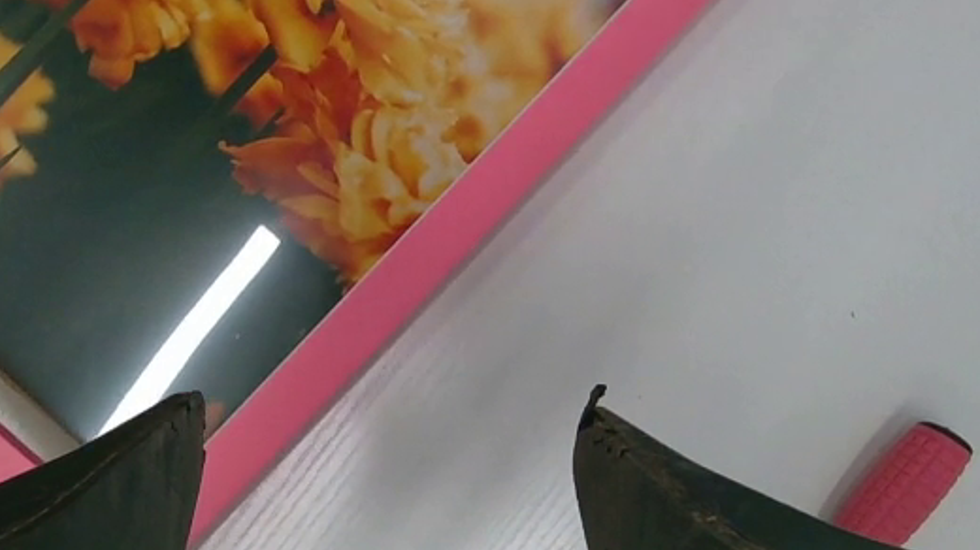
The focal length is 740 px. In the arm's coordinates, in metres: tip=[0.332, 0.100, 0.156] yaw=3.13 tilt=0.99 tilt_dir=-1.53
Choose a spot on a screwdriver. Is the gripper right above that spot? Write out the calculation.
Screwdriver: pixel (905, 475)
Spot straight below the gripper: (417, 417)
Gap right in the image ≈ 0.171 m
Gap up in the image ≈ -0.019 m
Image right, in the arm's axes = (cos(yaw), sin(yaw)) = (cos(3.13), sin(3.13)) = (-1.000, 0.012)
Image up, in the arm's axes = (-sin(yaw), cos(yaw)) = (-0.012, -1.000)
Move = gap right × image right + gap up × image up = 0.171 × (-1.000, 0.012) + (-0.019) × (-0.012, -1.000) = (-0.171, 0.021) m
New position = tip + move = (0.332, 0.100) + (-0.171, 0.021) = (0.161, 0.121) m
Length of the move = √((-0.171)² + 0.021²) = 0.172 m
Lined up (within 0.02 m)? 0.172 ≥ 0.02, so no
